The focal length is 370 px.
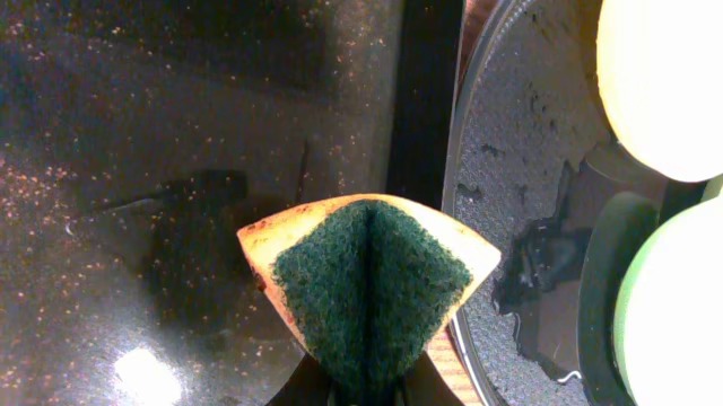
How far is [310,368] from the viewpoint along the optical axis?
0.211ft

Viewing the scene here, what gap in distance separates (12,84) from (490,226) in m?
0.212

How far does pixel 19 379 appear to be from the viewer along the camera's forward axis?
12.6cm

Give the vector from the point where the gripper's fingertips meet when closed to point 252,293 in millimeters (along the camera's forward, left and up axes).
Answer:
(60, 47, -5)

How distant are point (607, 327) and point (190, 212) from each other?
0.879ft

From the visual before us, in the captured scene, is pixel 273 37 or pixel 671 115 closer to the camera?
pixel 273 37

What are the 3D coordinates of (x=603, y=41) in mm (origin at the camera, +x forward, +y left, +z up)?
(217, -143, 97)

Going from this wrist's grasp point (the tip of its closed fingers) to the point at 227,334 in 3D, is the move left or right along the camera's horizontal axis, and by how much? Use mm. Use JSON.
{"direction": "left", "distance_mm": 56}

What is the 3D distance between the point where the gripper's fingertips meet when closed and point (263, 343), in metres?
0.080

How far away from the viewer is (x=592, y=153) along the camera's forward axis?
0.775ft

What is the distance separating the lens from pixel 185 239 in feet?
0.475

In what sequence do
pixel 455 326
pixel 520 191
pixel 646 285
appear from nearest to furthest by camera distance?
1. pixel 455 326
2. pixel 520 191
3. pixel 646 285

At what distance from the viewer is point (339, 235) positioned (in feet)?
0.236

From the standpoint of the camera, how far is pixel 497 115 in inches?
8.02

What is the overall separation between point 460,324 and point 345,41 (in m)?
0.148

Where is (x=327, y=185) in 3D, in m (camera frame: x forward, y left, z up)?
(0.167, 0.017, 0.008)

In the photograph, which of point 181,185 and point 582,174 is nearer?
point 181,185

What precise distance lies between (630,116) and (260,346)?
25.1 centimetres

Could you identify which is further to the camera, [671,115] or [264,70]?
[671,115]

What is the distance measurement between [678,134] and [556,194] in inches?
4.23

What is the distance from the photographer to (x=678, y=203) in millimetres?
271

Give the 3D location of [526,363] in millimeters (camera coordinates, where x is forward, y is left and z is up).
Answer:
(218, -97, -96)

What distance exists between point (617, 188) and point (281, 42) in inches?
9.18

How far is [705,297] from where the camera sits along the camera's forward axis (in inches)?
9.87

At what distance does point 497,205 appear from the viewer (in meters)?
0.205

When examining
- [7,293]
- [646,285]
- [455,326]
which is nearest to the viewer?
[7,293]

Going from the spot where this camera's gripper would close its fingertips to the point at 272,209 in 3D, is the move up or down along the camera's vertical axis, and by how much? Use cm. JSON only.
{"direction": "up", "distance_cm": 3.1}
